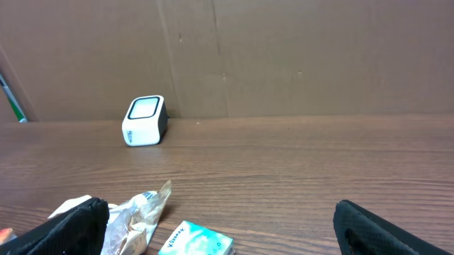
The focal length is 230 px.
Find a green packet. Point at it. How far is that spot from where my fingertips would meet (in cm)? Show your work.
Where the fingertips would meet: at (224, 210), depth ≈ 9.5 cm
Green packet: at (193, 240), depth ≈ 26.5 cm
Ahead = object depth − fingertip depth = 26.5 − 9.5 = 17.0 cm
Right of the fingertips ≈ -3.6 cm
Down from the fingertips ≈ 9.7 cm
Straight-line distance = √(ahead² + right² + down²) = √(17.0² + (-3.6)² + 9.7²) = 19.9 cm
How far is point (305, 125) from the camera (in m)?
0.551
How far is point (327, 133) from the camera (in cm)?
50.3
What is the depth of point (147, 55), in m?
0.638
